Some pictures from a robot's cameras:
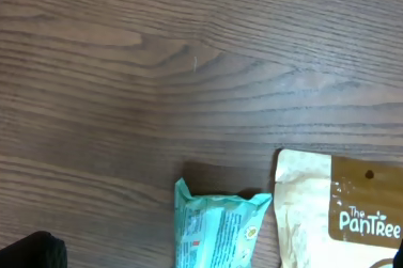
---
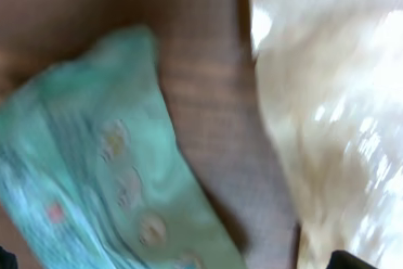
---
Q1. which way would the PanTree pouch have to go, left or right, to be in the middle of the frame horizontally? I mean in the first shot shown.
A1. Left.

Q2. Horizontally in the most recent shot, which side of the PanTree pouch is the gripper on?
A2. Left.

